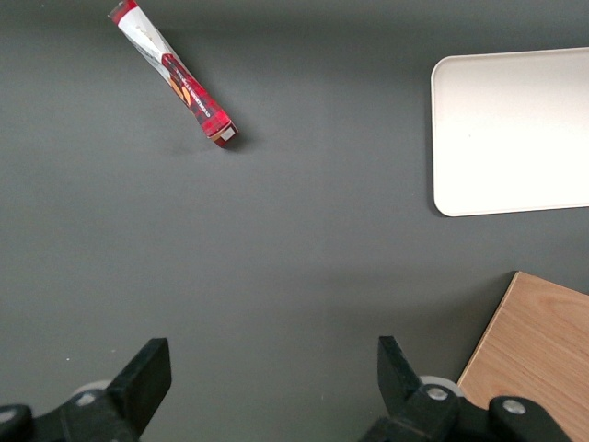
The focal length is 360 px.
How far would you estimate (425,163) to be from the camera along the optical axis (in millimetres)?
612

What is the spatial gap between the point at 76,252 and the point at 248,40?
46.4cm

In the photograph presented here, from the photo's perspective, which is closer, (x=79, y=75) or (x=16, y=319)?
(x=79, y=75)

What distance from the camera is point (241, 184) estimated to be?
1.998 ft

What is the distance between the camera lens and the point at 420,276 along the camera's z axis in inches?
25.13

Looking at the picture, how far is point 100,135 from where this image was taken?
59.2 centimetres

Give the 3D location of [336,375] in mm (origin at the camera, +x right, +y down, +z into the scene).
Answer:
(73, 277, 659)

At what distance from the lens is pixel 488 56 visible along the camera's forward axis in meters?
0.590

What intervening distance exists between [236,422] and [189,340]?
183 mm

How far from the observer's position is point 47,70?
576 mm

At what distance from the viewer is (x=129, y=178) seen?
0.602 meters

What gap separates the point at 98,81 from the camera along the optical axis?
0.581 m

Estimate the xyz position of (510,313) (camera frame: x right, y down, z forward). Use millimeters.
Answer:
(368, 151, 612)

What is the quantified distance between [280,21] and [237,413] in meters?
0.694

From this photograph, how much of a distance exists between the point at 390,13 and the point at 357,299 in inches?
19.10

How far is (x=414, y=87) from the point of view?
59.5 centimetres

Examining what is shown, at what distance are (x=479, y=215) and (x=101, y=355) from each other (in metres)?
0.721

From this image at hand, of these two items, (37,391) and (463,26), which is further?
(37,391)

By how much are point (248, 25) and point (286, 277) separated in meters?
0.424

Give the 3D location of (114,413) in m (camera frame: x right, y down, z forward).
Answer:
(-0.049, 0.051, 0.096)
